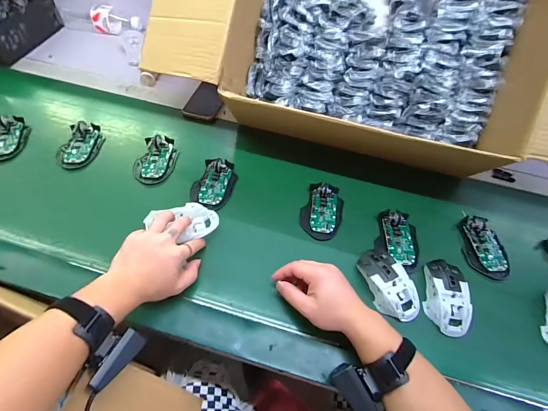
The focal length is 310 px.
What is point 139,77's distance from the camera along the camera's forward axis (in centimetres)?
76.1

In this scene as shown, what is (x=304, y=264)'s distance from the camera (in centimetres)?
44.3

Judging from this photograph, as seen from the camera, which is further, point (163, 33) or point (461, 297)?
point (163, 33)

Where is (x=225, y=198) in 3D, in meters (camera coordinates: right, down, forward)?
(-0.090, -0.013, 0.575)

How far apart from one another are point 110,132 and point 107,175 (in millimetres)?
89

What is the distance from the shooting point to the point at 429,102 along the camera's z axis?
595 mm

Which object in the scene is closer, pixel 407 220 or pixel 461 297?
pixel 461 297

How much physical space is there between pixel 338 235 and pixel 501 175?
0.396 metres

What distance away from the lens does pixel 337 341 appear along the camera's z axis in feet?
1.482

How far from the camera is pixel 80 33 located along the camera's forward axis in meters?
0.861

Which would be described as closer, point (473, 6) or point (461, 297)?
point (461, 297)

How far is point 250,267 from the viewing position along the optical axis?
517mm

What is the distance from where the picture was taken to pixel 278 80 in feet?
2.115

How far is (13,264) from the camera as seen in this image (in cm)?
50.4

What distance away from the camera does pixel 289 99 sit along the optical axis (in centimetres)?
64.8

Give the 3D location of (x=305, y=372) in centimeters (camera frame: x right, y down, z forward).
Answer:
(4.3, 22.9, 42.4)

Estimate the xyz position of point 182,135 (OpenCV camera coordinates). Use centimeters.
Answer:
(-20.3, -15.6, 69.2)

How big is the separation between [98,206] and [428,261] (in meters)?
0.650

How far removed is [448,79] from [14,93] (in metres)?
0.929

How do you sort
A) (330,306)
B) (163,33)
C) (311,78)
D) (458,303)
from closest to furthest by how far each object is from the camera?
(330,306) < (458,303) < (163,33) < (311,78)

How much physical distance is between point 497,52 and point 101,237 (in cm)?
86.4

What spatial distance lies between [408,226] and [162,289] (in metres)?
0.420

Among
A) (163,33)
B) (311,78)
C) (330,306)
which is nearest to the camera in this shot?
(330,306)
